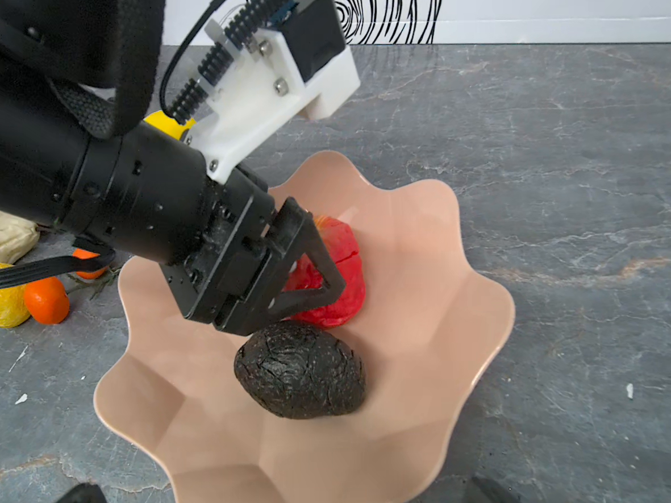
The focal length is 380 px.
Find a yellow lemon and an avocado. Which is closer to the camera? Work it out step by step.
Yellow lemon: pixel (1, 303), depth ≈ 35.0 cm
Avocado: pixel (297, 367), depth ≈ 21.7 cm
Comparison: 21.7 < 35.0
Closer to the camera: avocado
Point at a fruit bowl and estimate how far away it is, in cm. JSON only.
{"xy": [259, 472], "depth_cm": 21.4}
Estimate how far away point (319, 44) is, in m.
0.172
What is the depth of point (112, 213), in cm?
15.5
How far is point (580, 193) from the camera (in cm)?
31.1
